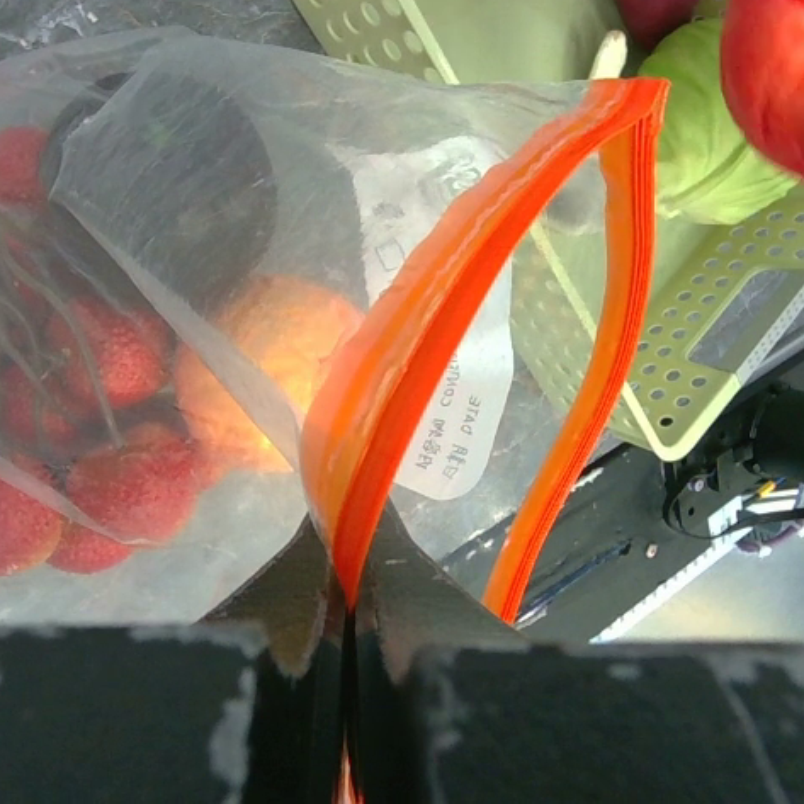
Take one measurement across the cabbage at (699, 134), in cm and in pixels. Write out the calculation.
Real size ≈ 9.8 cm
Endpoints: (659, 46), (740, 222)
Size in the image = √((740 - 659)² + (222 - 46)²) = 194 px
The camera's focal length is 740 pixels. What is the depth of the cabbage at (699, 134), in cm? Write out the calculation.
Depth = focal length × real size / size in the image = 740 × 9.8 / 194 = 37.4 cm
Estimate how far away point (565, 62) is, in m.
0.382
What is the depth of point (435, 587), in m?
0.092
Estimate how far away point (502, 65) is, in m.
0.364
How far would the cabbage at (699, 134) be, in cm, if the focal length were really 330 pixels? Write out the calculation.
Depth = focal length × real size / size in the image = 330 × 9.8 / 194 = 16.7 cm
